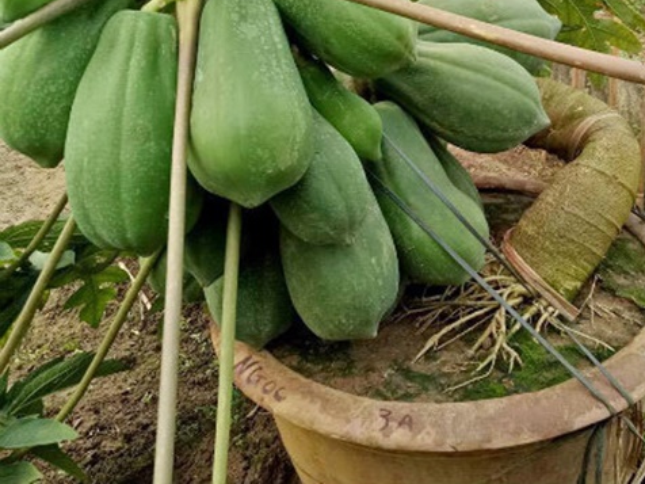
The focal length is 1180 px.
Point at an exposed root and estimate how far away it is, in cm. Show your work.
Pixel: (480, 319)
Opposite edges: (401, 316), (556, 313)
Size in the image = √((556 − 401)² + (316 − 313)²) = 155 px
Real size ≈ 18.2 cm
Distance from the camera = focal length × real size / size in the image = 1180 × 18.2 / 155 = 138.6 cm
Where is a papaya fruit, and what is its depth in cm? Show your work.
Pixel: (125, 134)
Opposite edges: (114, 248), (136, 10)
Size in the image = √((136 − 114)² + (248 − 10)²) = 239 px
Real size ≈ 23.1 cm
Distance from the camera = focal length × real size / size in the image = 1180 × 23.1 / 239 = 114.1 cm
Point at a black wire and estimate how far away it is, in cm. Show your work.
Pixel: (511, 271)
Opposite edges: (384, 136), (633, 404)
Size in the image = √((633 − 384)² + (404 − 136)²) = 366 px
Real size ≈ 40.4 cm
Distance from the camera = focal length × real size / size in the image = 1180 × 40.4 / 366 = 130.3 cm
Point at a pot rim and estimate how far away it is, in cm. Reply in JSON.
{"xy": [499, 411], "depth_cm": 122.8}
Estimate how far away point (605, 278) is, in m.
1.46
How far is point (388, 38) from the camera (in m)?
1.19
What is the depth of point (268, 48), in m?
1.15
